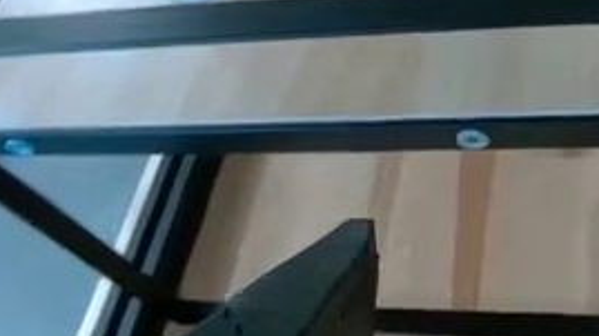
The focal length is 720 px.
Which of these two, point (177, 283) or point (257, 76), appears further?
point (177, 283)

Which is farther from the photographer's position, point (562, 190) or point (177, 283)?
point (177, 283)

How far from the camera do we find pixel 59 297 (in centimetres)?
154.4

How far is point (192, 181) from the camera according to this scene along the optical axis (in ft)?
1.18

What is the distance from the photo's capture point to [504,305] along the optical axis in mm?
275

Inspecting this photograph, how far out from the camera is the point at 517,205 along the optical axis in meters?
0.29

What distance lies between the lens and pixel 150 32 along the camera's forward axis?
16.6 centimetres

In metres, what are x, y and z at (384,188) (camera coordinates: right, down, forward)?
(0.039, 0.009, 0.326)

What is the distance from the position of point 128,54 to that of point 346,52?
0.213ft

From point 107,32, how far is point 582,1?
105 millimetres

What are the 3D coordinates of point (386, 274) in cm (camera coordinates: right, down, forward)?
(3.7, 4.4, 30.4)

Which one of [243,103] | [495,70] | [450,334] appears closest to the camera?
[495,70]

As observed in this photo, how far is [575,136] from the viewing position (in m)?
0.15

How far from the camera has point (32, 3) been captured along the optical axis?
24.3 centimetres

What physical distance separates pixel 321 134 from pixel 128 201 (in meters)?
0.21

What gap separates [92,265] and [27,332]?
1.34 meters

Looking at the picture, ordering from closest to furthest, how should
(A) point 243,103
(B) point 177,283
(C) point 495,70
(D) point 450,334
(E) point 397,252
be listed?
1. (C) point 495,70
2. (A) point 243,103
3. (D) point 450,334
4. (E) point 397,252
5. (B) point 177,283

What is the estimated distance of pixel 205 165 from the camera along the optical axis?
365 mm

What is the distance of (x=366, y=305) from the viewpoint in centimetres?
9.4

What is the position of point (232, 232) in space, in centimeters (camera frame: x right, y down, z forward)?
(-2.8, 2.9, 34.7)

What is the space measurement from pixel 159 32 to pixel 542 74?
0.08 metres

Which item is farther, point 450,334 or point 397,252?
point 397,252

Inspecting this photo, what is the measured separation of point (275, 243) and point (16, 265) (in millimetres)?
1422
